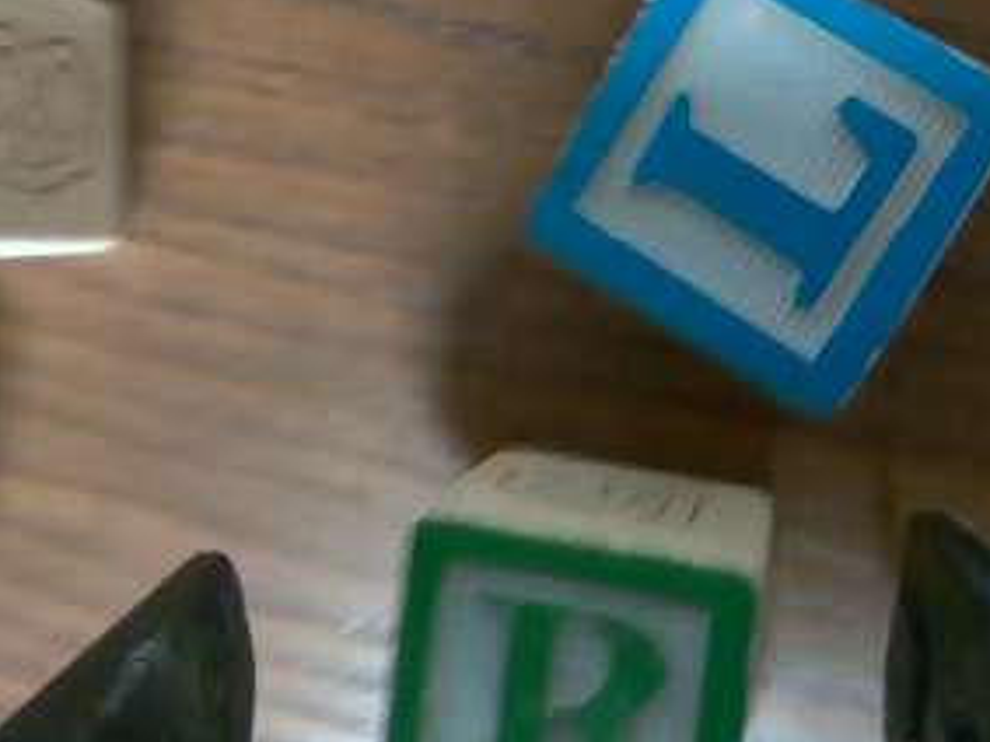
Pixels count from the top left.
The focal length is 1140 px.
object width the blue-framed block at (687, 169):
1.2 inches
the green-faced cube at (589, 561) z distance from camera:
3.7 inches
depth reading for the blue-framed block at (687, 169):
3.7 inches
